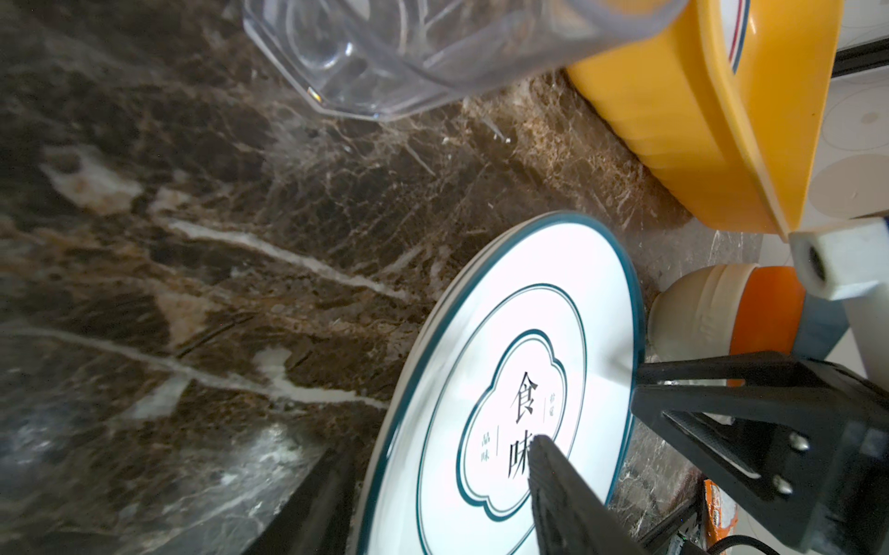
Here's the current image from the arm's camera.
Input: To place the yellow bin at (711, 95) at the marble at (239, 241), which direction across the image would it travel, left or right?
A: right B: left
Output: B
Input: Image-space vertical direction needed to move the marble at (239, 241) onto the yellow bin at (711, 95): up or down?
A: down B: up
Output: B
